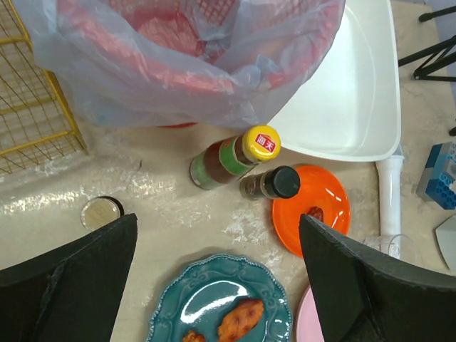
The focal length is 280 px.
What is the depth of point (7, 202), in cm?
32.3
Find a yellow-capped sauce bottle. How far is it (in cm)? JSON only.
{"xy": [235, 155], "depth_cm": 26.1}
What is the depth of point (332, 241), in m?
0.102
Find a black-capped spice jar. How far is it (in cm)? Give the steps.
Location: (271, 182)
Endpoints: (269, 170), (270, 199)
Size in pixels = √((270 - 269)² + (199 - 170)²) = 29 px
Physical size ≈ 3.8 cm
Distance from the camera = focal length × physical size / size in pixels = 280 × 3.8 / 29 = 36.7 cm
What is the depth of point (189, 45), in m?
0.423
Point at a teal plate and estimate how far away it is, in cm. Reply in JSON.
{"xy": [220, 306], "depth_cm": 38.4}
